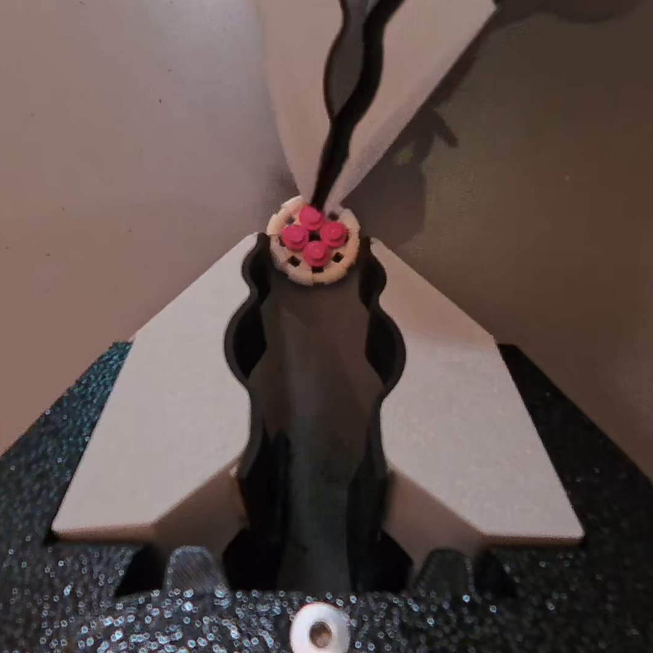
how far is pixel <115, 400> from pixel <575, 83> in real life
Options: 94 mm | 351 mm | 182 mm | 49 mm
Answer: 182 mm
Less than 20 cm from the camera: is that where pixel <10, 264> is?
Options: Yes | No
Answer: Yes
